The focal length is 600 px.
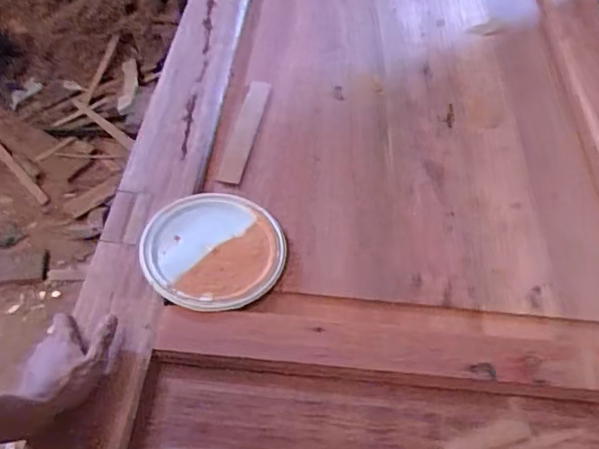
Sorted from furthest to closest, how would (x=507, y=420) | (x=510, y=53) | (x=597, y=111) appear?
(x=510, y=53) → (x=597, y=111) → (x=507, y=420)

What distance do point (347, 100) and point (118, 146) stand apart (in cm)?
134.8

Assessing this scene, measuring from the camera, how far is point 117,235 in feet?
2.53

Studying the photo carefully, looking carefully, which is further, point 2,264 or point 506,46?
point 2,264

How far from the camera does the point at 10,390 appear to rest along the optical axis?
1.861 ft

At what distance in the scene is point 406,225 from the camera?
830 millimetres

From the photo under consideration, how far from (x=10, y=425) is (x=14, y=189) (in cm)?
166.0

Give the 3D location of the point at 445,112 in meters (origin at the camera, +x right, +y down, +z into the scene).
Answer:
(0.241, -0.186, 0.990)

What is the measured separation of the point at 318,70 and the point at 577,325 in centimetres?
61.6

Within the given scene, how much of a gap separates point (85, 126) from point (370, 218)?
1683mm

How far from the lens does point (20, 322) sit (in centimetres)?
177.7

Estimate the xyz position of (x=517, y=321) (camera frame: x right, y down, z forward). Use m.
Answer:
(0.268, 0.119, 0.735)

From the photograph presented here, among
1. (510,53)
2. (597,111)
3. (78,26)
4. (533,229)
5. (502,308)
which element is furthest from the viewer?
(78,26)

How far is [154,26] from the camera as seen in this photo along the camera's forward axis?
2.59m

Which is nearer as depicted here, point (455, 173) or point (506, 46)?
point (455, 173)

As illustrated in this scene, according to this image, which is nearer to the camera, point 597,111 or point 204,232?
point 204,232

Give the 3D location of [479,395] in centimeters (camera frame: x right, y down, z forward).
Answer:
(20.0, 19.1, 66.6)

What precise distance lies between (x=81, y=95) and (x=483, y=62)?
1702 millimetres

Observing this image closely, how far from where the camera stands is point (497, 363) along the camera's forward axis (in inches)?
27.10

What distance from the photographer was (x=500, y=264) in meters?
0.79

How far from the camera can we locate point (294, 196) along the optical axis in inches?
34.34

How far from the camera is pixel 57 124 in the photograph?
89.38 inches

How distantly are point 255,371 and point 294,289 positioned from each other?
4.80 inches
